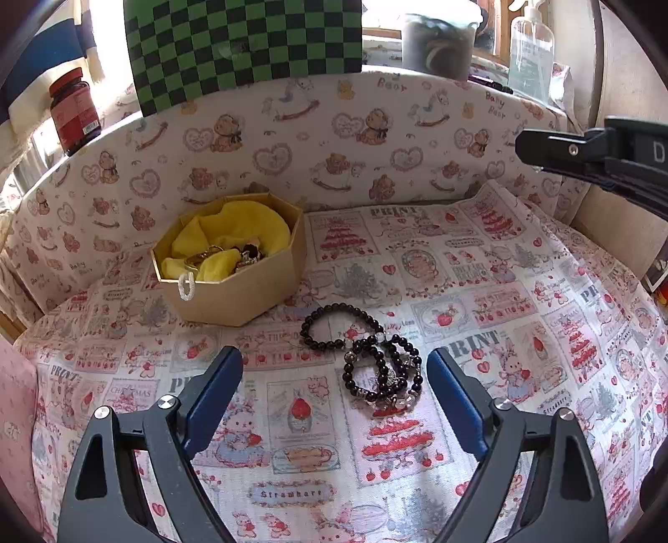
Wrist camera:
(1) What's the camera's distance to the octagonal beige box near (234, 293)?
Solution: 146 mm
(2) What's the depth to the surface at (425, 349)?
Solution: 155 mm
(3) Estimate depth: the surface at (365, 282).
Solution: 194 mm
(4) Roughly how far is the octagonal beige box near (234, 293) from the surface at (365, 282) in the actual scene?
Solution: 97 mm
(5) Who's farther from the camera here, the surface at (307, 356) or the surface at (260, 219)?
Solution: the surface at (260, 219)
